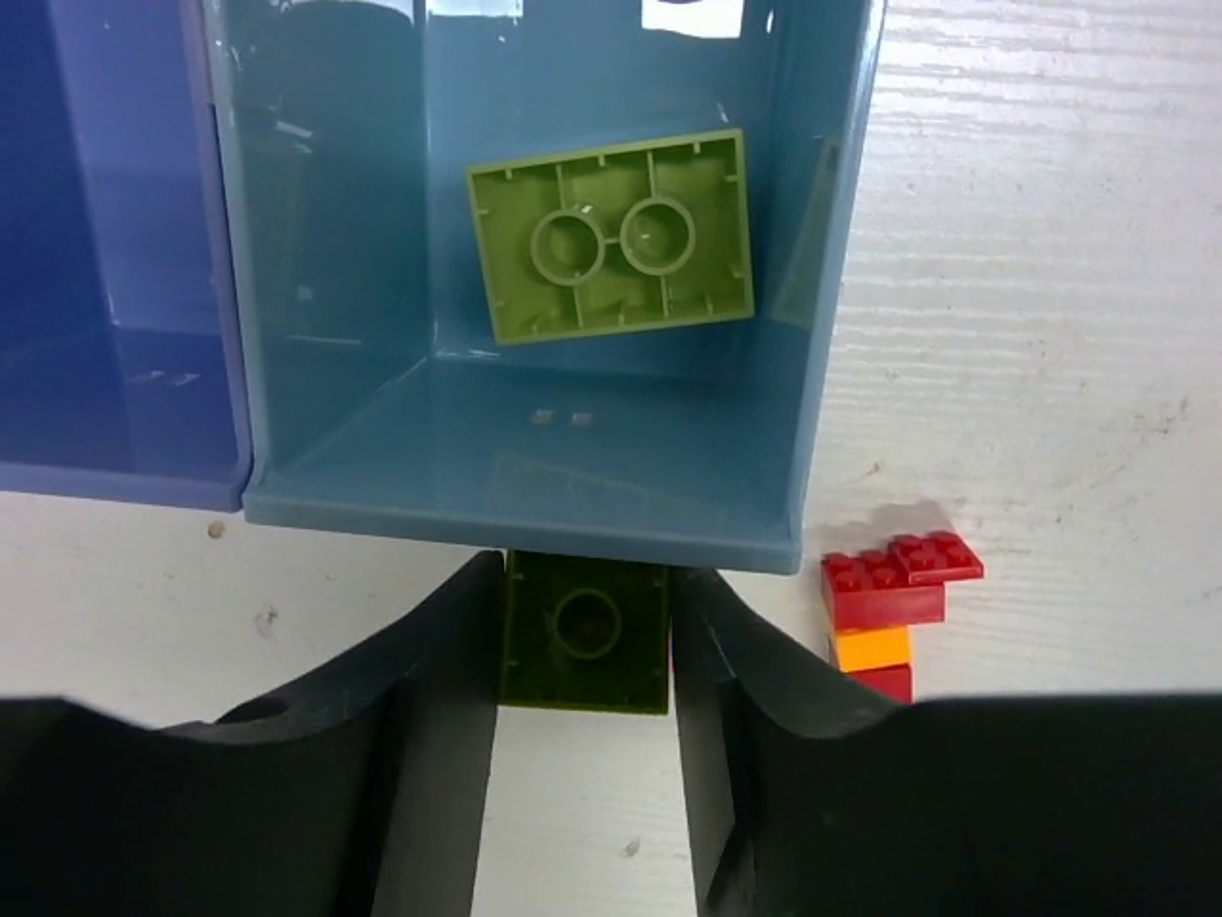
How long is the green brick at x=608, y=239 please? Approx. 47 millimeters.
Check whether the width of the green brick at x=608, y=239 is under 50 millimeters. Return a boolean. True
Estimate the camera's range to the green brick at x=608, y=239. Approx. 133 millimeters.
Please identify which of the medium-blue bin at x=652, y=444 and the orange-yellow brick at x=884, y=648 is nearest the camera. The medium-blue bin.
